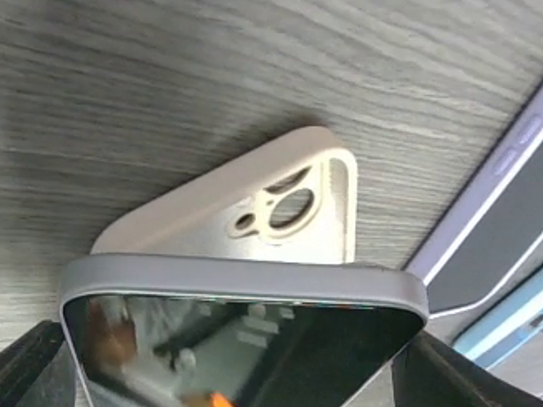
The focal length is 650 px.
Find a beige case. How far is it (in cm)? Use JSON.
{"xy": [274, 201], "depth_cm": 17.1}
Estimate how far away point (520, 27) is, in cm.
19.3
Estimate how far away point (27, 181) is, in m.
0.136
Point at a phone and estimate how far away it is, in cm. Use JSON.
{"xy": [241, 369], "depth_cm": 13.9}
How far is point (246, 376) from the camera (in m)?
0.142
